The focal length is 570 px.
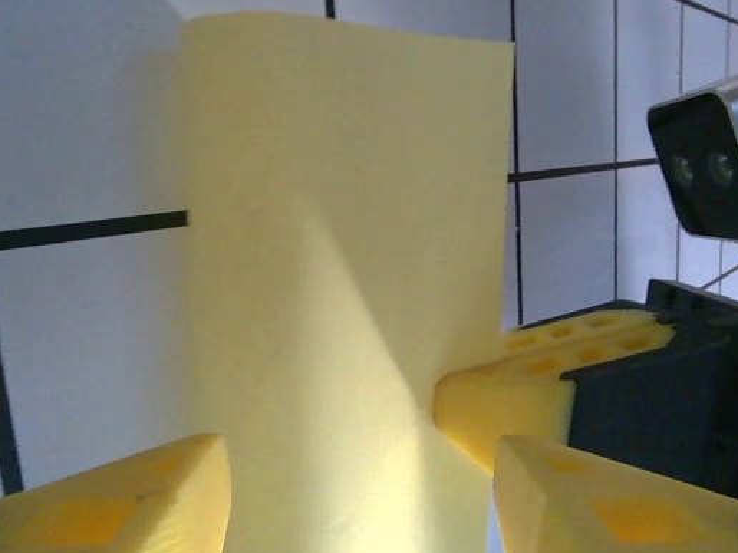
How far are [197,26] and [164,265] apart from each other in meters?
0.060

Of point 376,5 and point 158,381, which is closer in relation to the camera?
point 158,381

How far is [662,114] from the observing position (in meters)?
0.165

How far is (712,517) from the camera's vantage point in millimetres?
67

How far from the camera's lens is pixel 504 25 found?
0.748 ft

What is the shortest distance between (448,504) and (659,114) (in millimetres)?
131

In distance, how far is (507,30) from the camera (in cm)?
22.9

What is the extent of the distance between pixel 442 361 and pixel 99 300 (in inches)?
3.52

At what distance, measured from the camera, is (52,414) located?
12.4 cm

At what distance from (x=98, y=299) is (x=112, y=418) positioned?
29mm

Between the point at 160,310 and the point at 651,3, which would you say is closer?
the point at 160,310

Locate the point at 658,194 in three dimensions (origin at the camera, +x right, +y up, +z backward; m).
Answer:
(0.182, 0.052, -0.359)

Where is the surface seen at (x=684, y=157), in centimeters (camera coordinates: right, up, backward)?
(9.0, 3.4, -16.2)

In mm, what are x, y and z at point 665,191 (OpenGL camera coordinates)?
(190, 54, -366)

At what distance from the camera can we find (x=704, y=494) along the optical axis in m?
0.072

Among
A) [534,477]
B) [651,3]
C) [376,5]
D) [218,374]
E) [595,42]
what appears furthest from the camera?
[651,3]

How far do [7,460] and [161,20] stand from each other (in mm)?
104

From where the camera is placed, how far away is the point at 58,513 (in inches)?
2.70

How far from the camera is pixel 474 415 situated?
151 mm

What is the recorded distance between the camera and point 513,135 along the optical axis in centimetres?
24.0

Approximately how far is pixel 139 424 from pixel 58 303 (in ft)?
0.119

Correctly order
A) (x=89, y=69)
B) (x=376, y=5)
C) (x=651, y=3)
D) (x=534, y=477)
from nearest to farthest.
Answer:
(x=534, y=477) → (x=89, y=69) → (x=376, y=5) → (x=651, y=3)

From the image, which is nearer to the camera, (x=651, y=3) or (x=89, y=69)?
(x=89, y=69)
